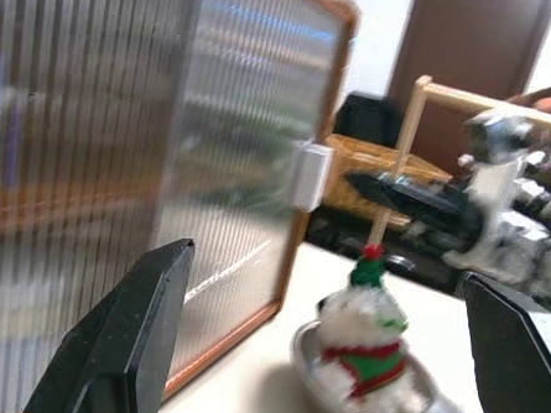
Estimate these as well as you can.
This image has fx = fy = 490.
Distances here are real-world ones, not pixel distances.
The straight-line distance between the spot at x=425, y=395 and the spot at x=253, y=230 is 0.199 metres.
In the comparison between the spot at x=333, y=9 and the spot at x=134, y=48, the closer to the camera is the spot at x=134, y=48.
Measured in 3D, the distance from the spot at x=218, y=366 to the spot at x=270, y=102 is 0.231 metres.
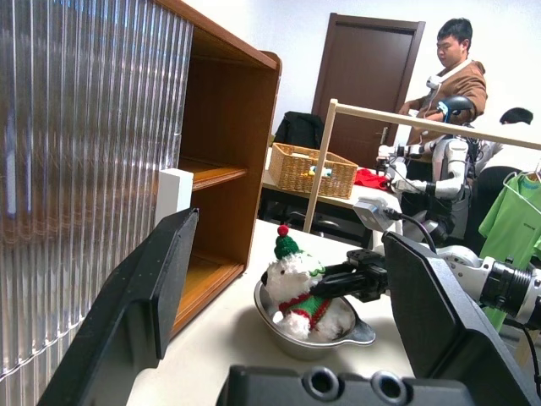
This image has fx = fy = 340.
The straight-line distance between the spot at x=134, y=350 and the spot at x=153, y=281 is 0.017 metres.
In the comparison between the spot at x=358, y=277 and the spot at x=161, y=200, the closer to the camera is the spot at x=161, y=200.
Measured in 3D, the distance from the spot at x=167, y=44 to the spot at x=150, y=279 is 0.220 metres.
